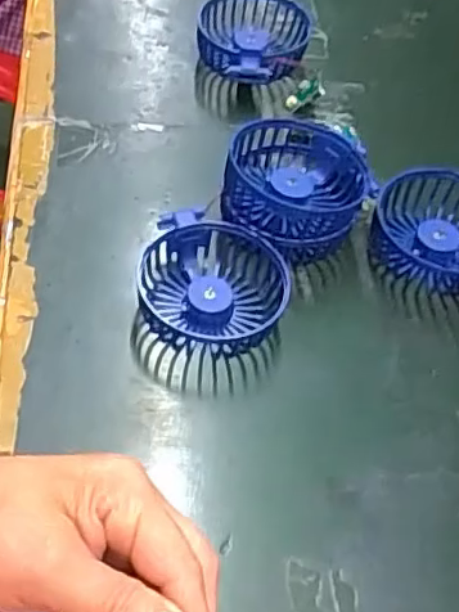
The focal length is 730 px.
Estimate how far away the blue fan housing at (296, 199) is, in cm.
48.2
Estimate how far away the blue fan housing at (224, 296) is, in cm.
45.1
